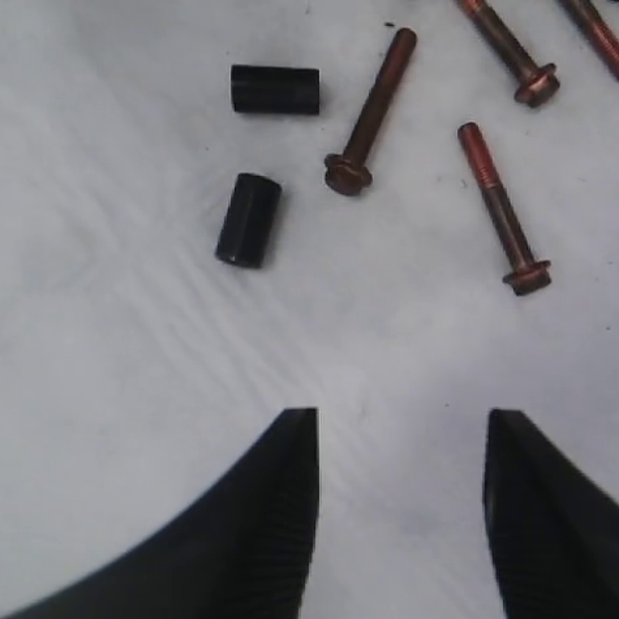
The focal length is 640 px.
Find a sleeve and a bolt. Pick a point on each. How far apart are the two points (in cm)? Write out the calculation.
Sleeve: at (249, 220), depth ≈ 23.8 cm
Bolt: at (504, 207), depth ≈ 26.1 cm
Offset in the image plane ≈ 9.9 cm
Depth offset = 26.1 − 23.8 = 2.3 cm
Distance = √(offset in the image plane² + depth offset²) = √(9.9² + 2.3²) = 10.2 cm
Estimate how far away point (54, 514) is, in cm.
23.7
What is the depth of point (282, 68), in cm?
25.0
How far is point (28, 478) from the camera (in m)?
0.237
